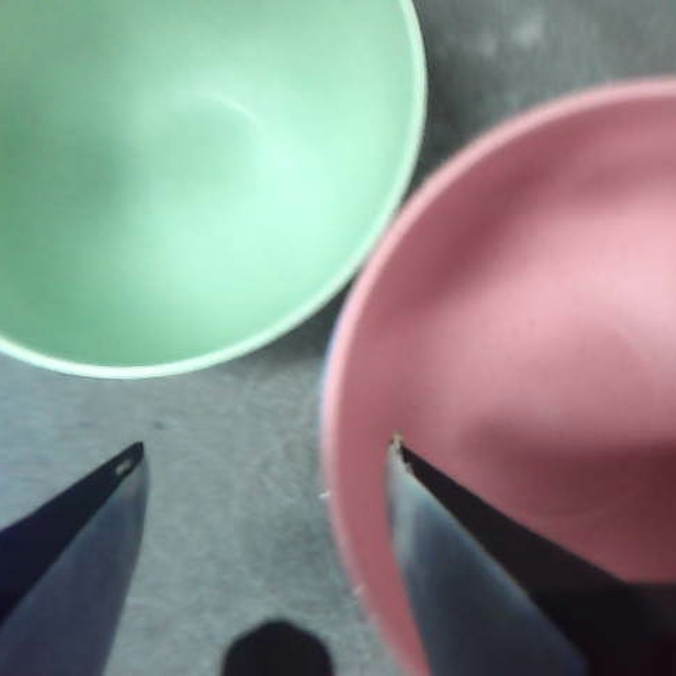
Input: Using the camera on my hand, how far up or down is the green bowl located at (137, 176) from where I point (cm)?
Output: up: 4.3
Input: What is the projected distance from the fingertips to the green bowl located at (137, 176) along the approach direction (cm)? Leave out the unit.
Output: 12.1
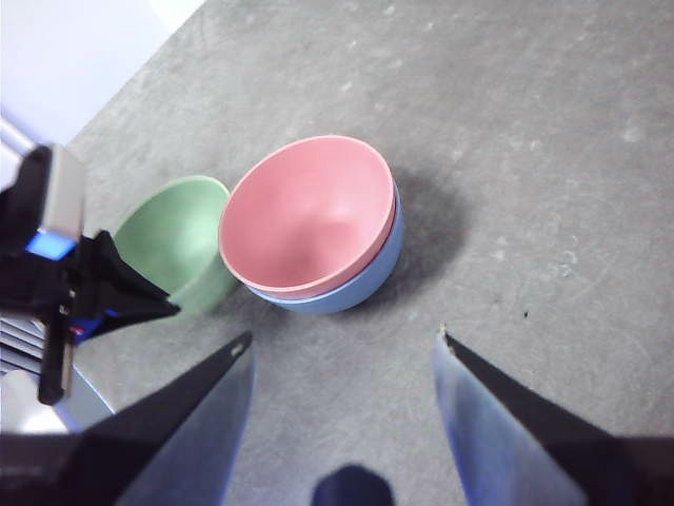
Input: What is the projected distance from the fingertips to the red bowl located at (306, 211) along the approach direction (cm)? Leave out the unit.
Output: 32.1
